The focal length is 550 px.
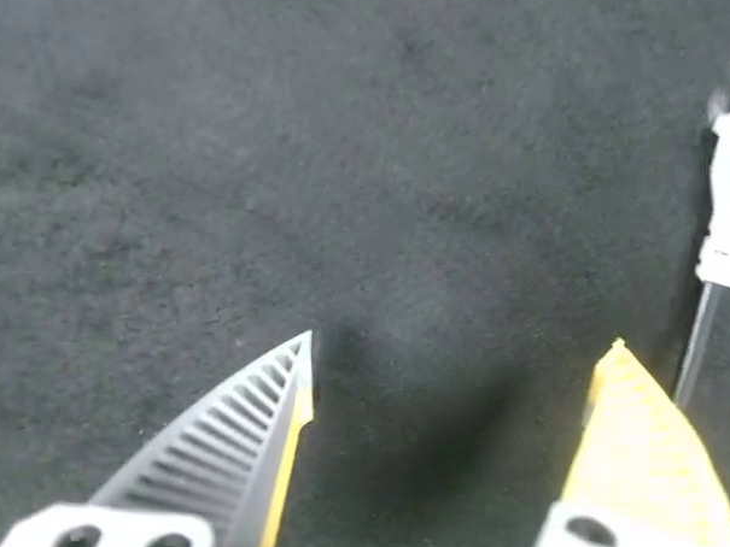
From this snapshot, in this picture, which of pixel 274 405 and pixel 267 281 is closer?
pixel 274 405

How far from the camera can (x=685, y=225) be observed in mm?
148

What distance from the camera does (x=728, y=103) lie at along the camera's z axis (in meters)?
0.14

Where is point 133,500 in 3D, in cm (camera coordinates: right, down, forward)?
(-3.4, 3.4, 8.1)

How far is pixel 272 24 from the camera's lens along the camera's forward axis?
12.3 centimetres

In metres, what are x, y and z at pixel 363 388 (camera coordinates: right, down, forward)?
(0.000, 0.031, 0.148)

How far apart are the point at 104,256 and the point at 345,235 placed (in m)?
0.06

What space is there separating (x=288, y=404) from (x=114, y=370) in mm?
57

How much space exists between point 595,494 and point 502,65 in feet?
0.31

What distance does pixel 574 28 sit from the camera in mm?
132

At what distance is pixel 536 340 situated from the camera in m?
0.15

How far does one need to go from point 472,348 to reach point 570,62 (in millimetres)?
76

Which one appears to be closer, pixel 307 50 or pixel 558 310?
pixel 307 50

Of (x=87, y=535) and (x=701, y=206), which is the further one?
(x=701, y=206)

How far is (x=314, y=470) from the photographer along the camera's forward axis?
153 mm

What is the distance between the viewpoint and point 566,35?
0.13 metres

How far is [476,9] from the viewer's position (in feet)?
0.42

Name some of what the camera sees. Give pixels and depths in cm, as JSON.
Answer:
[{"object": "white two-prong plug", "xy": [728, 187], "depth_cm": 14.0}]
